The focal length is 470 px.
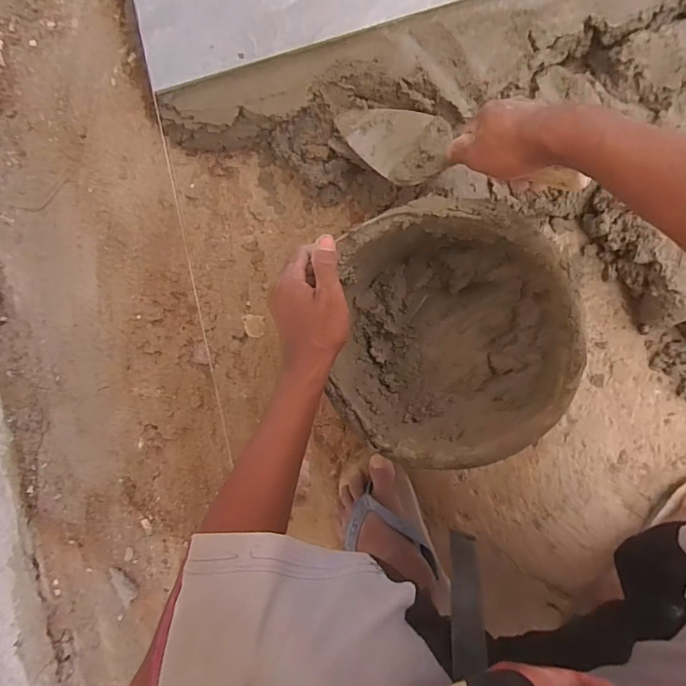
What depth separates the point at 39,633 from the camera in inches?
26.86

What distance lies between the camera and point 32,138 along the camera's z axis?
65.7 cm

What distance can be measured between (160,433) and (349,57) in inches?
21.60

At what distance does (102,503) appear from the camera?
688 millimetres

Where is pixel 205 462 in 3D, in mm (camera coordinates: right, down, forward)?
(-197, 171, 677)

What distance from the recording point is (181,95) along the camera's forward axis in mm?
584

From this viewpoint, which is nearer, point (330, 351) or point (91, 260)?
point (330, 351)

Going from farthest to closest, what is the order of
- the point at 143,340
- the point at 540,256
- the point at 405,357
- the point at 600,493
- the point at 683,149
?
the point at 143,340 → the point at 600,493 → the point at 405,357 → the point at 540,256 → the point at 683,149

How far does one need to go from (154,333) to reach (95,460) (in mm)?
212

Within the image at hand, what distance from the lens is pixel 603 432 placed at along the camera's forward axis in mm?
592

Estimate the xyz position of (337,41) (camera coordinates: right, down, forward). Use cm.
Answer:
(-0.7, -34.9, 54.8)

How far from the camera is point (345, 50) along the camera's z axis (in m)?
0.551

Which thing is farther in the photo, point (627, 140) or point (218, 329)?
point (218, 329)

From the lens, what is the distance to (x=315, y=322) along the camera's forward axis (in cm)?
42.8

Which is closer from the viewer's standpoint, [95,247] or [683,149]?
[683,149]

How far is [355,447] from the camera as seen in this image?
63.2 centimetres

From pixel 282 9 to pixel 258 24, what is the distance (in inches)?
1.26

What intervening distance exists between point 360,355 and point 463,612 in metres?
0.274

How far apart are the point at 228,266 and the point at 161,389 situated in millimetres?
198

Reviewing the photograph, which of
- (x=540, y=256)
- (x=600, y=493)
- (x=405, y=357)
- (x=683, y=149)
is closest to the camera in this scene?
(x=683, y=149)

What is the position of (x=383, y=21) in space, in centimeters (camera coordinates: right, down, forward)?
(4.6, -36.7, 54.0)

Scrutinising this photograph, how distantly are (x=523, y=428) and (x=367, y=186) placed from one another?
34.8 centimetres

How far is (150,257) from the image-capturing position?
658 mm
